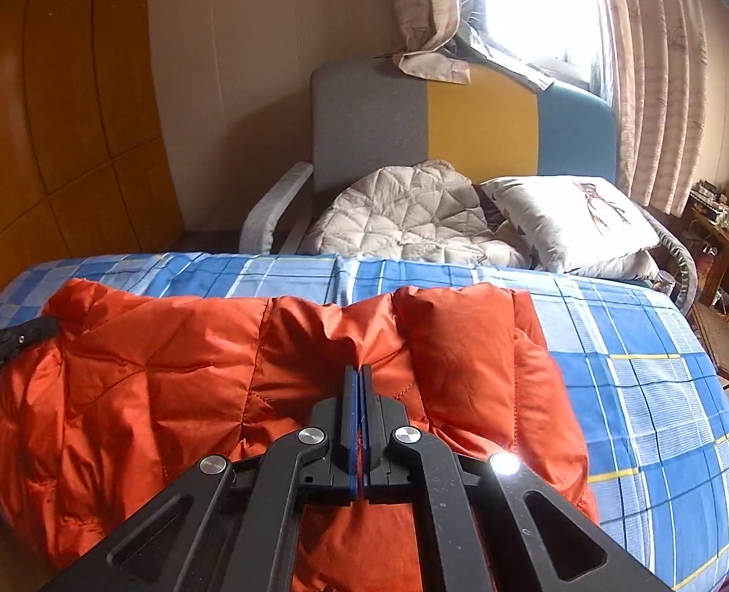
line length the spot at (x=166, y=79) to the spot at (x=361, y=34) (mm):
1008
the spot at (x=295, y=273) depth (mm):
446
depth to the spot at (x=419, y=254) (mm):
665
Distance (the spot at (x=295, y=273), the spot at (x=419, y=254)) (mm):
314
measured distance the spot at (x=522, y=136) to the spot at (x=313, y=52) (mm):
891
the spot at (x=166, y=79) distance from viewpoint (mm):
1071
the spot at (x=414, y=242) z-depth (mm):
741
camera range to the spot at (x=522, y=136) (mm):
837
